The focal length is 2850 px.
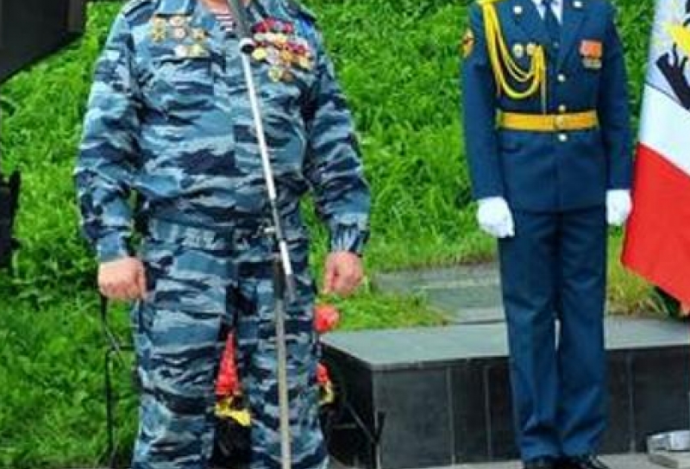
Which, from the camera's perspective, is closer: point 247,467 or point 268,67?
point 268,67

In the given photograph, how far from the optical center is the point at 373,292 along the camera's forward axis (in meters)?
12.5

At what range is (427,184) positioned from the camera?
565 inches

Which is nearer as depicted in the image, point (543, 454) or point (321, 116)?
point (321, 116)

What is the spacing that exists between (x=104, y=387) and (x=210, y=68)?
336cm

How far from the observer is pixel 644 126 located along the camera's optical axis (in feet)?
30.7

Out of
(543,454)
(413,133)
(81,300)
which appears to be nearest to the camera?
(543,454)

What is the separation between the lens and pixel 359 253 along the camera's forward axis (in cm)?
680

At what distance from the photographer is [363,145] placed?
47.9ft

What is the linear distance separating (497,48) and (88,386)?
197 centimetres

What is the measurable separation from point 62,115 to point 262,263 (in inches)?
329

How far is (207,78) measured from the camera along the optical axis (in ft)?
21.9

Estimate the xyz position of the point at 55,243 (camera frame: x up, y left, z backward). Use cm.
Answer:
(-4, 132, -1302)

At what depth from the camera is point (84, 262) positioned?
42.6ft

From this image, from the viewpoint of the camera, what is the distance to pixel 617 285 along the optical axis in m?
11.1

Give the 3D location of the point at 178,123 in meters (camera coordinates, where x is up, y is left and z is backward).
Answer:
(0.26, 0.39, -6.70)

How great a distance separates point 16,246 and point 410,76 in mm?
4589

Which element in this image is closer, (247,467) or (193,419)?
(193,419)

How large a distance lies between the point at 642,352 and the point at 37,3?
240cm

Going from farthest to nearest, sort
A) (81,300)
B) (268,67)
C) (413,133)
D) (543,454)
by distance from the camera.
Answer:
1. (413,133)
2. (81,300)
3. (543,454)
4. (268,67)

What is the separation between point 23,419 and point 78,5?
144cm

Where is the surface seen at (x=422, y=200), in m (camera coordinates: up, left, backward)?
(0.17, -0.39, -14.21)

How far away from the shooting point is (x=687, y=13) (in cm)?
929
